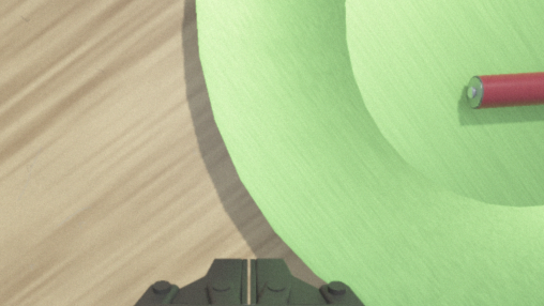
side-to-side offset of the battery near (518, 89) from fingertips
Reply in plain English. The side-to-side move that centers the gripper on the battery near (518, 89) is 8.3 centimetres to the right.
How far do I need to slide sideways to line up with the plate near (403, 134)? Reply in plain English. Measured sideways from the fingers, the position of the plate near (403, 134) is 5.0 centimetres to the right.
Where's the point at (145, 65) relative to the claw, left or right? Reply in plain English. The point at (145, 65) is positioned to the gripper's left.
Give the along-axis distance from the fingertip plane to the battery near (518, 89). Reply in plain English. The forward distance from the fingertips along the approach axis to the battery near (518, 89) is 3.7 centimetres.
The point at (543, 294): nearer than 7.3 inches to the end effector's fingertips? yes
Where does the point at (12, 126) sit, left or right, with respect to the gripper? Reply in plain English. The point at (12, 126) lies to the gripper's left.
